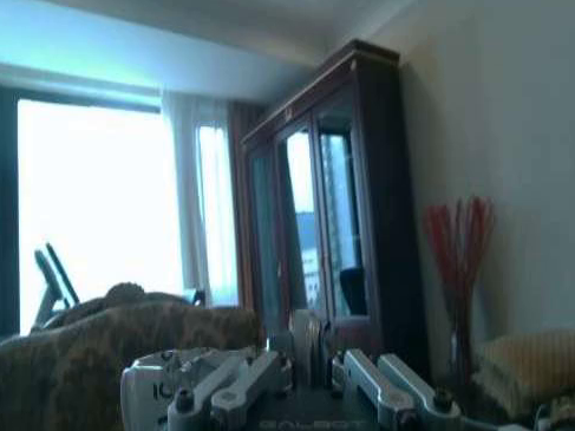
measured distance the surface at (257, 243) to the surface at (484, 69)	208 cm
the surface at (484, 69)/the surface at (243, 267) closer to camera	the surface at (484, 69)
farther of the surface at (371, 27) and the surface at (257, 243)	the surface at (257, 243)
